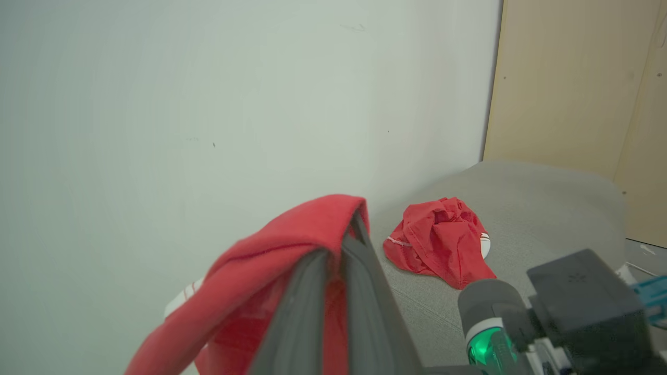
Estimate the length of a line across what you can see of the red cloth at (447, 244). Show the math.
Real span ≈ 19.3 cm
Edges: (387, 257), (480, 237)
Span in pixels = sqrt((480 - 387)^2 + (257 - 237)^2) = 95 px
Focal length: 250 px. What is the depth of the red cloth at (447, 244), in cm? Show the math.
Depth = focal length * real span / span in pixels = 250 * 19.3 / 95 = 50.8 cm
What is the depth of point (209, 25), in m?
0.448
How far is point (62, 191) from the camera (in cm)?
36.8
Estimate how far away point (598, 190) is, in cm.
79.2
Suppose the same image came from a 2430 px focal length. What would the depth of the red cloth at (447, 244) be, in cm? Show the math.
Depth = focal length * real span / span in pixels = 2430 * 19.3 / 95 = 493.7 cm
